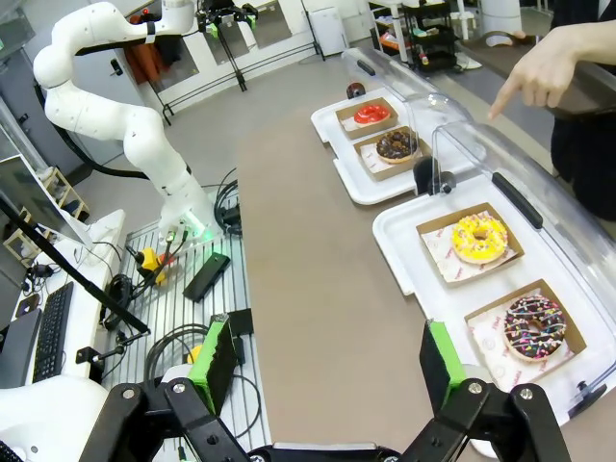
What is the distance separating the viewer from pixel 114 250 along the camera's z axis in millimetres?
1055

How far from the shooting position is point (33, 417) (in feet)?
0.810

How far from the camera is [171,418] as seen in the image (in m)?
0.090

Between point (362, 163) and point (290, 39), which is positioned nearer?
point (362, 163)

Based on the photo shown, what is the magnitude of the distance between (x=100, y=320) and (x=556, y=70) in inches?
46.37

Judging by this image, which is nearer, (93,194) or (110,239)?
(110,239)

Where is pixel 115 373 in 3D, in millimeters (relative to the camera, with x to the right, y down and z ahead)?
(-509, 357, 770)

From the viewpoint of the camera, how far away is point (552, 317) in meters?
0.384

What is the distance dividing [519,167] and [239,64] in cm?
423.0

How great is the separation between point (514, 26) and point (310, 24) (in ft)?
7.494

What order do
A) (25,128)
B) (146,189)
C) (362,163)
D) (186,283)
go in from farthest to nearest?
(25,128) > (146,189) > (186,283) > (362,163)

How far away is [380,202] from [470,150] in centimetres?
26.6

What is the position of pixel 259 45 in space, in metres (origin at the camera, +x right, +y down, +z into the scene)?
(-0.604, -2.357, 3.797)

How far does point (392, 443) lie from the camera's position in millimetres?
391

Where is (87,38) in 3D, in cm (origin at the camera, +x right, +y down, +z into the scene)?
(-55.3, -49.7, 64.0)

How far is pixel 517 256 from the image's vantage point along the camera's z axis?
0.474 meters

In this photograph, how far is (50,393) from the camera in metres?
0.288

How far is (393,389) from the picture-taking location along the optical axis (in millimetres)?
442

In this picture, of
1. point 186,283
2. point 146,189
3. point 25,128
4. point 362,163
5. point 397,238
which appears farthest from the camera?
point 25,128

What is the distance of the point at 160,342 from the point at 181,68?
13.234 feet

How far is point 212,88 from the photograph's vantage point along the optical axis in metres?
4.055

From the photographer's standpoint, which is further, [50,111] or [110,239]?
[110,239]

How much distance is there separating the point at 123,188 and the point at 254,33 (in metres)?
2.366
